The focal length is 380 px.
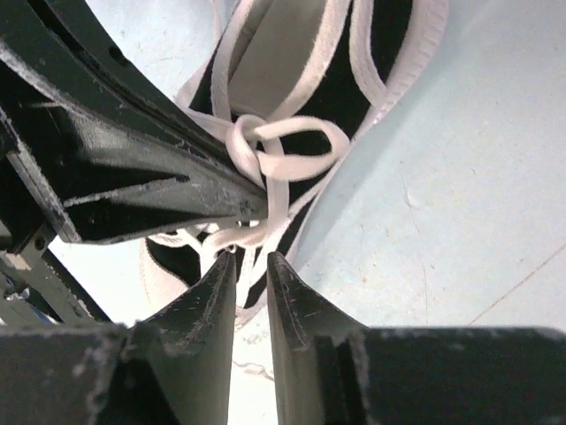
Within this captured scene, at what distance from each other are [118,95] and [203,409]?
0.110m

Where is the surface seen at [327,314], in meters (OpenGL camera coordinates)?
(0.010, -0.023, -0.085)

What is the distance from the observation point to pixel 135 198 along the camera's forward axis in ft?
0.502

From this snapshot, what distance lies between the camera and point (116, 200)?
6.02 inches

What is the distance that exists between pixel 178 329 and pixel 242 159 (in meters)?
0.080

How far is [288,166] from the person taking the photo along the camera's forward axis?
0.144 m

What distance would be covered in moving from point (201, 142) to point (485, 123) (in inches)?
5.16

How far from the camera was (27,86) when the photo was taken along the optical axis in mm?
117

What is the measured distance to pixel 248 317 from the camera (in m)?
0.225

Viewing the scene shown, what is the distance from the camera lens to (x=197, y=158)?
5.46 inches

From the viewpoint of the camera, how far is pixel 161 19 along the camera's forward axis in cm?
23.3

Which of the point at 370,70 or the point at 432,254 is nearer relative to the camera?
the point at 370,70

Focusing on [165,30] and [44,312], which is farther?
[44,312]

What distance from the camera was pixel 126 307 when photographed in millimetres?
309

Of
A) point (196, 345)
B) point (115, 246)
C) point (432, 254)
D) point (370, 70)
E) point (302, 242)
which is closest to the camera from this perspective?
point (196, 345)

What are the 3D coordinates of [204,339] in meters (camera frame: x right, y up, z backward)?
(-0.014, -0.023, -0.068)

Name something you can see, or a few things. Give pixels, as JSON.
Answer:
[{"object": "lace strand", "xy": [276, 208]}]

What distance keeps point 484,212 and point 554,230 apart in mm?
29
